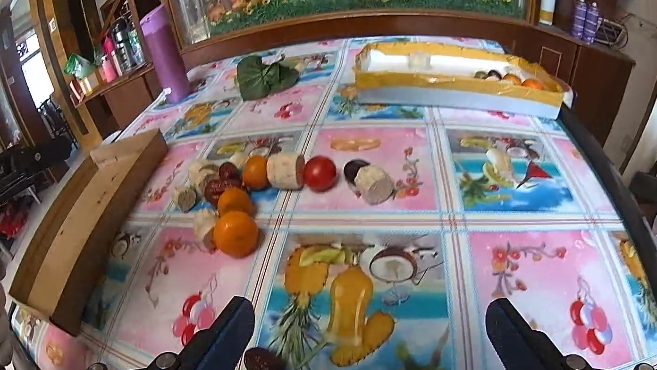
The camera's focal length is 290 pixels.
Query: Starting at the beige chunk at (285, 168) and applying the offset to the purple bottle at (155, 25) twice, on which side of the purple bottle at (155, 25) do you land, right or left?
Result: left
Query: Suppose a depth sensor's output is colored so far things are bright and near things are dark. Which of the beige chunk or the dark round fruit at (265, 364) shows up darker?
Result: the dark round fruit
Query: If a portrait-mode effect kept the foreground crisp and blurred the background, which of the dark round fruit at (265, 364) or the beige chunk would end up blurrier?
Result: the beige chunk
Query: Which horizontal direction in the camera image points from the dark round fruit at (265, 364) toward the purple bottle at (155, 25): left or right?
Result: left
